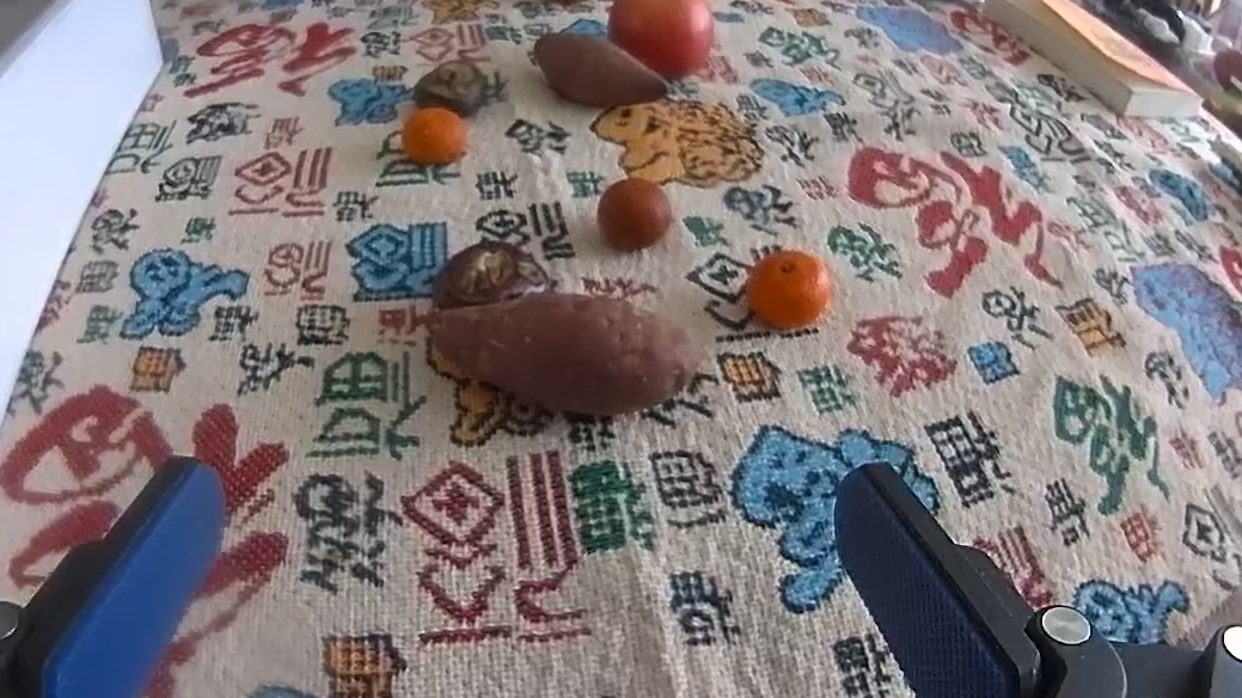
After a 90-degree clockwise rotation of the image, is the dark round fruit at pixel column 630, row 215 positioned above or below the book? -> above
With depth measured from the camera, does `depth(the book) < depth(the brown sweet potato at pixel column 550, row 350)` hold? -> no
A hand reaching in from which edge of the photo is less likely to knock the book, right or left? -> left
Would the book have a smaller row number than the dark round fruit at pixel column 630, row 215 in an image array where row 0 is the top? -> yes
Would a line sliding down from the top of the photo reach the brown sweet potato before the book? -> no
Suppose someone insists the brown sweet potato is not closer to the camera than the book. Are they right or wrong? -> wrong
